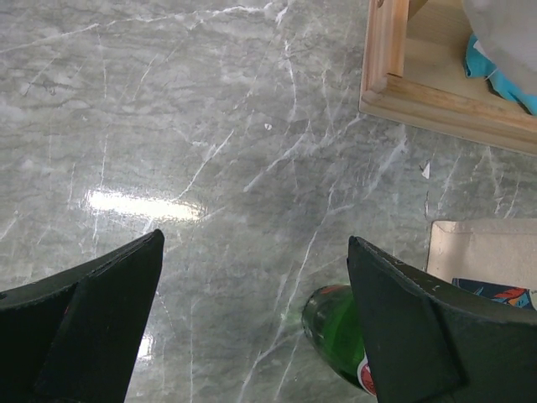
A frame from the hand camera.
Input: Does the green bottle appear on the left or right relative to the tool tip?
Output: Right, judging by the image.
